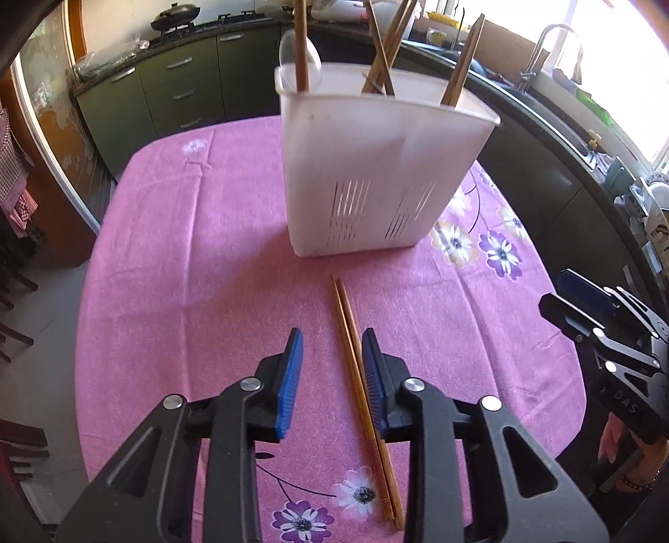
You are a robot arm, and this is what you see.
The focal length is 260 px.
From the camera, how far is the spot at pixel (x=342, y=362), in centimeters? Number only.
19.7
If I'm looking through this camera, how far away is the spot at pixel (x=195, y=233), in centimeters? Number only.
24.1
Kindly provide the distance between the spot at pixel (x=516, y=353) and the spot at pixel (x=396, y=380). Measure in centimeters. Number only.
21.9
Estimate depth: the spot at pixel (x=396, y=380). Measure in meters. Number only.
0.082
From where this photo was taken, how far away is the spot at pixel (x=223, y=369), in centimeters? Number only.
18.3
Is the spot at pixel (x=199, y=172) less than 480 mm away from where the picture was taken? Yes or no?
Yes
